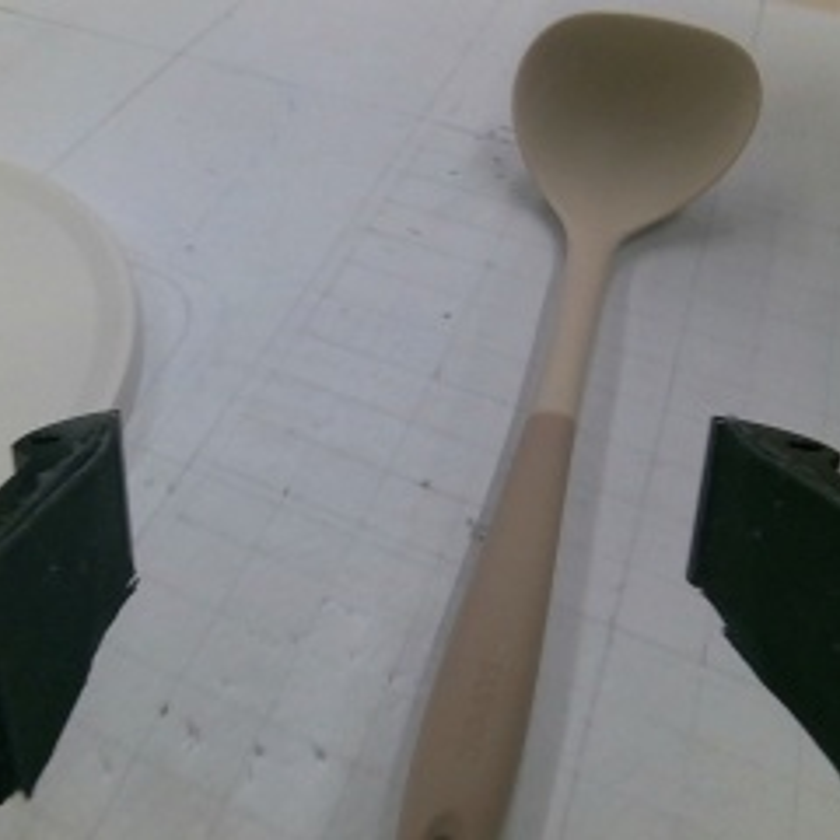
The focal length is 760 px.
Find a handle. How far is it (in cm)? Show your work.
Position in the image: (474, 736)
Endpoints: (457, 619), (541, 641)
Span in the image = √((541 − 457)² + (641 − 619)²) = 87 px
True span ≈ 2.1 cm
Depth = focal length × true span ÷ span in the image = 760 × 2.1 ÷ 87 = 18.3 cm
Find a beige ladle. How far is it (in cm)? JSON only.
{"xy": [638, 96], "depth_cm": 28.0}
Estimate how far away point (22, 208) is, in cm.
27.9
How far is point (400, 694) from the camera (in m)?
0.189
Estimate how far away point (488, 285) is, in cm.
27.5
